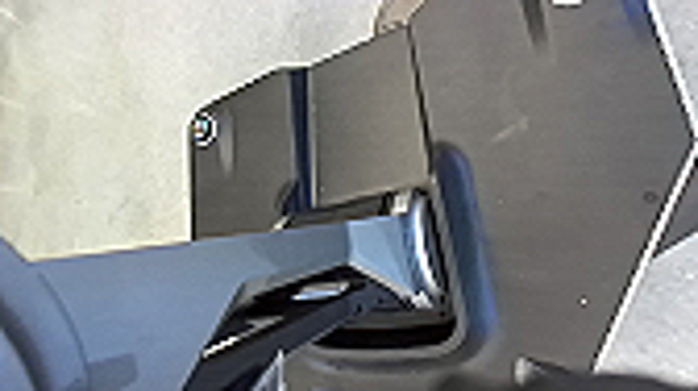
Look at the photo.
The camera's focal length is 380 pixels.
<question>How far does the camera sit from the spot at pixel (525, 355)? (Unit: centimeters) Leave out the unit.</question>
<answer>34.7</answer>
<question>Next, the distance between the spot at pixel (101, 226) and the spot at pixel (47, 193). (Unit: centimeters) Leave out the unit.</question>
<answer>34.9</answer>
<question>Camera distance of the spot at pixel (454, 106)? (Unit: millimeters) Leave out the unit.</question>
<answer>419</answer>
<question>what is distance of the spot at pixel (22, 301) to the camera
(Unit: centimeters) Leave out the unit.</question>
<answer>11.0</answer>
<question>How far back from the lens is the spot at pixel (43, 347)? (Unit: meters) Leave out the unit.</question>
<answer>0.114</answer>
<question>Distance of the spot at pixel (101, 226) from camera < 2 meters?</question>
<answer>yep</answer>
